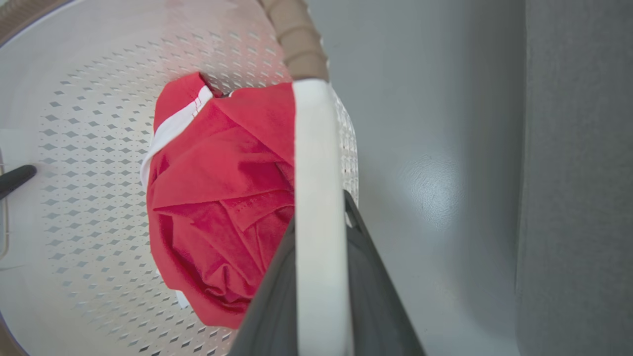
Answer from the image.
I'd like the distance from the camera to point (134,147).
8.9 inches.
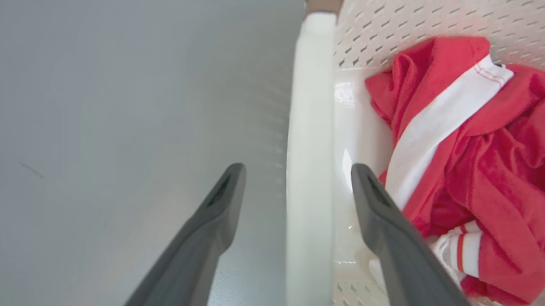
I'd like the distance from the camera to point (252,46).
8.4 inches.
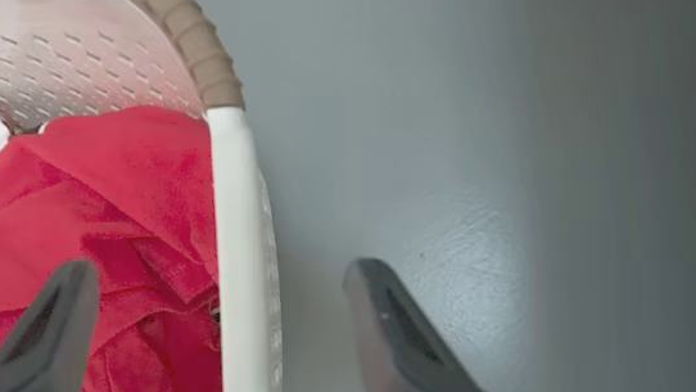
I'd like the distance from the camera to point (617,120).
10.4 inches.
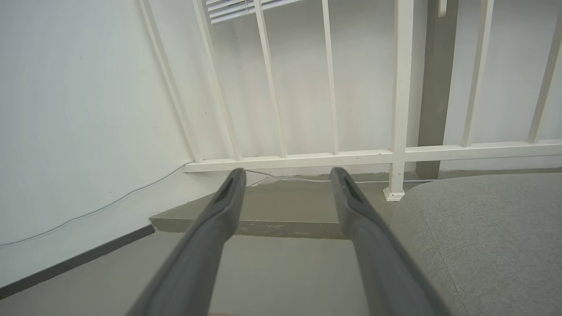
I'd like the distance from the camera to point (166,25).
30.0 inches.
